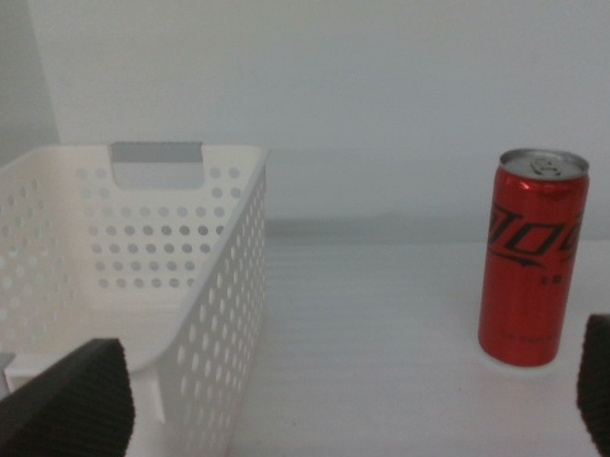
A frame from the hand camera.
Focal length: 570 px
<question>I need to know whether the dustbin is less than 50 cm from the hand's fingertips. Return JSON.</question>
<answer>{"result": true}</answer>
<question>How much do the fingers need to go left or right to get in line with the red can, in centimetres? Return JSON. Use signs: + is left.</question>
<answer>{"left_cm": -12.4}</answer>
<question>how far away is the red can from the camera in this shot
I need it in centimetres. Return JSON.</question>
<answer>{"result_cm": 36.1}</answer>
